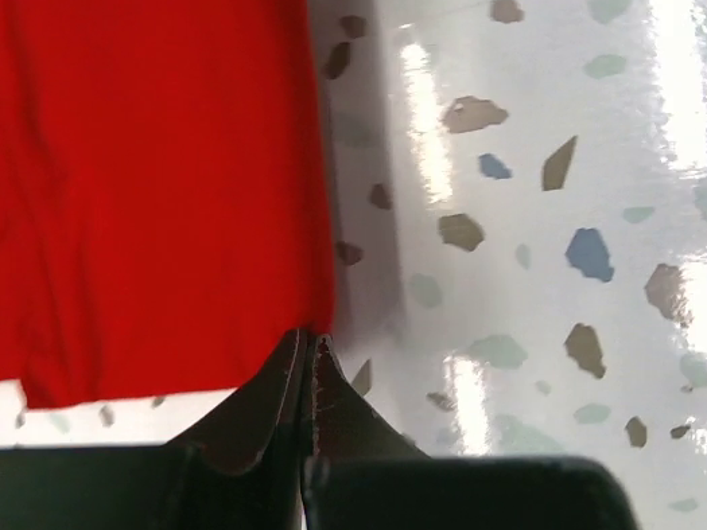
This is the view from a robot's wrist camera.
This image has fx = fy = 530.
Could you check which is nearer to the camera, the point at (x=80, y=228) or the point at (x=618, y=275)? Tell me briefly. The point at (x=618, y=275), it seems.
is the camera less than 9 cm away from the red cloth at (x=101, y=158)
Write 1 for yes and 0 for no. 0
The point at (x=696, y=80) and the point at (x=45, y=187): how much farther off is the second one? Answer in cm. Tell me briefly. Roughly 6.8 cm farther from the camera.
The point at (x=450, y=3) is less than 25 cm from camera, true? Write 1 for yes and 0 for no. 1
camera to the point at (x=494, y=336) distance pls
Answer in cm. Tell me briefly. About 18.6 cm.
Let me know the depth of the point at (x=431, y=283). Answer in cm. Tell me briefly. About 19.0 cm.
